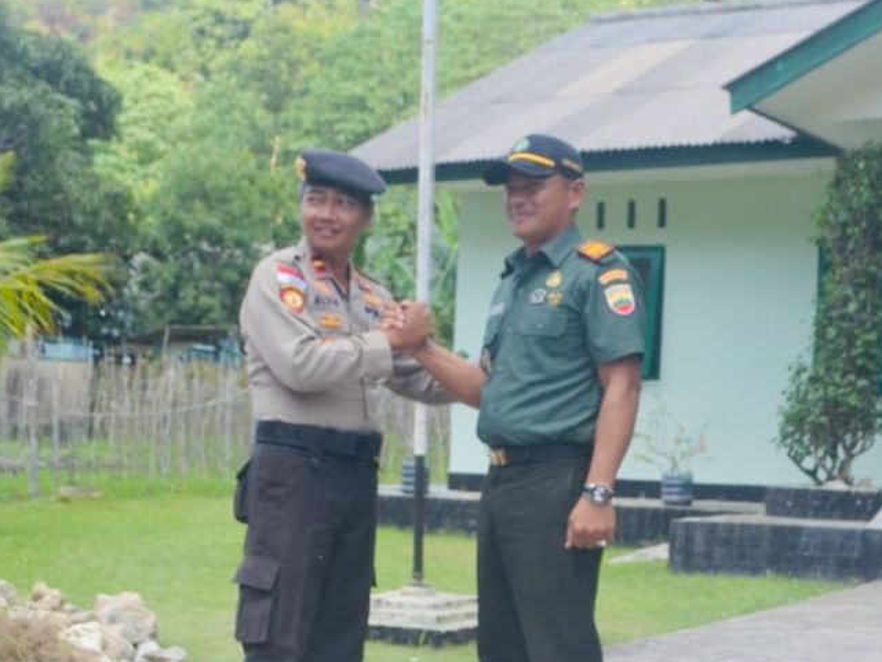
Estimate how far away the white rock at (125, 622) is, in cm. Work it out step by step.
Opposite edges: (97, 595), (156, 638)
Real size ≈ 35.0 cm
Apparent size = √((156 − 97)² + (638 − 595)²) = 73 px
Focal length ≈ 1770 px
Distance = focal length × real size / apparent size = 1770 × 35.0 / 73 = 848.6 cm
